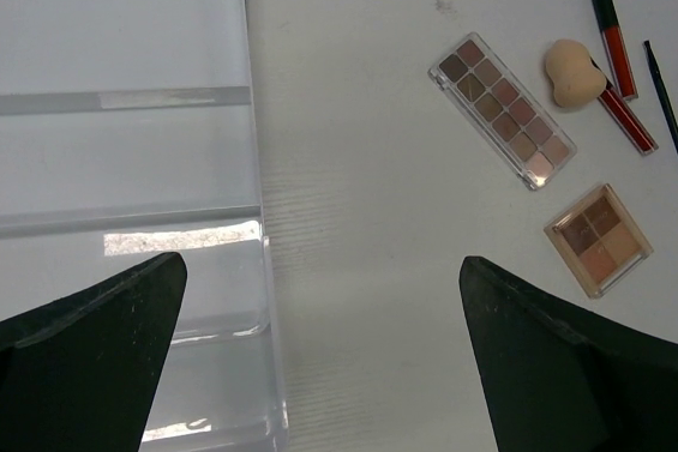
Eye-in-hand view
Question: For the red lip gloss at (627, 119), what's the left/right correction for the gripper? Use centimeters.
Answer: It comes to 24.3 cm to the right.

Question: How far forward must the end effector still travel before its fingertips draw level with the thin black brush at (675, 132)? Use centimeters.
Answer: 22.6 cm more.

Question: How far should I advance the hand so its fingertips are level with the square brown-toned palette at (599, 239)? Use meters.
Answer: 0.136 m from the fingertips.

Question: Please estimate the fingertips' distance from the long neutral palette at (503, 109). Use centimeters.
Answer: roughly 27.8 cm

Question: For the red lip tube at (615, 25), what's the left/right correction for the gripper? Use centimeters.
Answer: About 23.9 cm to the right, I think.

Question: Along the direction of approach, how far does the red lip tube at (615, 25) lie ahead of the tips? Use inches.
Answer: 11.5 in forward.

